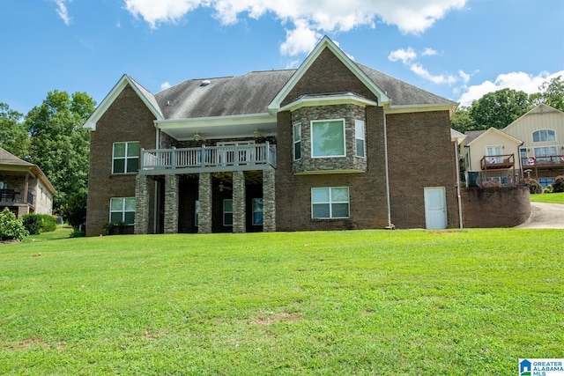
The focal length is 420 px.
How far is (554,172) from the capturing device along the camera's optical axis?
151ft

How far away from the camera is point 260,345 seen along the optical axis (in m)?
5.05

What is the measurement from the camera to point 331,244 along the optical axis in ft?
39.8

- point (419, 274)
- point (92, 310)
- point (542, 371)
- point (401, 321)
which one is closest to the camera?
point (542, 371)

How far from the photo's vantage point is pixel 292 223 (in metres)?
19.7

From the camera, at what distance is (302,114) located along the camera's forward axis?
64.5ft

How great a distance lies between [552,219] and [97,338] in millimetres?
22220

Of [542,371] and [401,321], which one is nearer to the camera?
[542,371]

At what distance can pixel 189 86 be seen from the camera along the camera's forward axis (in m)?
25.9

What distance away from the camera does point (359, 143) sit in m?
19.6

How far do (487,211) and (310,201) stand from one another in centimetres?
907

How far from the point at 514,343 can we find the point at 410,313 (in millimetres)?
1338

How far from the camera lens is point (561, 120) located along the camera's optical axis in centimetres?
4766

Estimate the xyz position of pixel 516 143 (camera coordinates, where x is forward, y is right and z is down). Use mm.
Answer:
(43906, 24399, -4669)

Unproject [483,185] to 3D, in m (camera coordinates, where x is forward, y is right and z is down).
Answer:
(24.80, 11.82, -0.16)

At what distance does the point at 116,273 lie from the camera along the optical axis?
30.8ft

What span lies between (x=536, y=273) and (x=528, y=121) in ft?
158

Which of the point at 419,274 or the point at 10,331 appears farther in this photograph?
the point at 419,274

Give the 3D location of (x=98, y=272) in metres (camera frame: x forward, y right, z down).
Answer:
(9.57, -4.16, 1.92)

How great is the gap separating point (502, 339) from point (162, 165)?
18.2 metres

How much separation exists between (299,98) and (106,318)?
15.4 metres

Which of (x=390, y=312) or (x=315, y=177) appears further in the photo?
(x=315, y=177)

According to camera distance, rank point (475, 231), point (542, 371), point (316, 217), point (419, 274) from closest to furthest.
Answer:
point (542, 371)
point (419, 274)
point (475, 231)
point (316, 217)
